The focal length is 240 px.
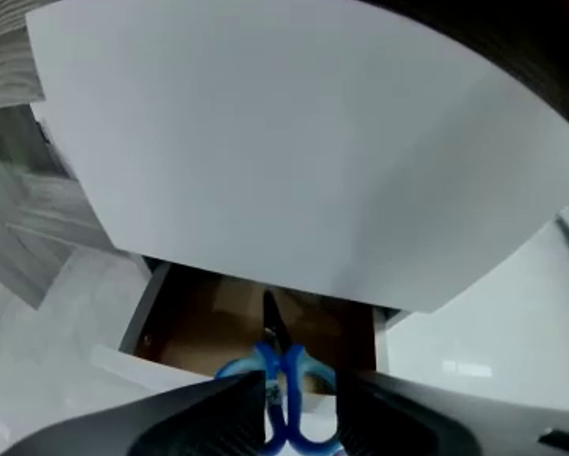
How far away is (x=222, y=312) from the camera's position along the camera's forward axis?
21.8 centimetres

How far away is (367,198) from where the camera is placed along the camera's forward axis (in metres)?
0.078

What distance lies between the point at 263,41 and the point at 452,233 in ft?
0.292

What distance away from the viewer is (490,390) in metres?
0.319

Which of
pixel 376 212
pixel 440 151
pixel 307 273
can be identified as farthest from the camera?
pixel 307 273

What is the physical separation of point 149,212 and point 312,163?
0.243ft

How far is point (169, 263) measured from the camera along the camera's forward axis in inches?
7.18

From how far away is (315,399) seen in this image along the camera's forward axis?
0.120m

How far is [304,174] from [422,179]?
3.8cm

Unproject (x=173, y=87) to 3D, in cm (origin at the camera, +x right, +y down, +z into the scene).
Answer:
(-3.1, -4.0, 6.0)

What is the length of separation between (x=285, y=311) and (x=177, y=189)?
17.3cm

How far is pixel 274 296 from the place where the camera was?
0.759 ft

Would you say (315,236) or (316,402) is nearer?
(315,236)

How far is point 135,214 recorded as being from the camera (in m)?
0.101

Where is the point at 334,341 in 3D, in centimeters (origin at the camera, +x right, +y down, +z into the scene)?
(4.7, 10.8, 20.9)

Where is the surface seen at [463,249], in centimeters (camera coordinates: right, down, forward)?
(7.5, 0.7, 8.5)

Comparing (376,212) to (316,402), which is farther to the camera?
(316,402)

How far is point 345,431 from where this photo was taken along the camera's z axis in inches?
3.08

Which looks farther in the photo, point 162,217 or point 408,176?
point 162,217

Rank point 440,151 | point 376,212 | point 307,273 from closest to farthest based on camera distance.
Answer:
point 440,151
point 376,212
point 307,273

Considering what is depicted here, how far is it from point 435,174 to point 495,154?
0.020 metres

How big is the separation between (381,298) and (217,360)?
15.3 centimetres

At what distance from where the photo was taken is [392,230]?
0.085m
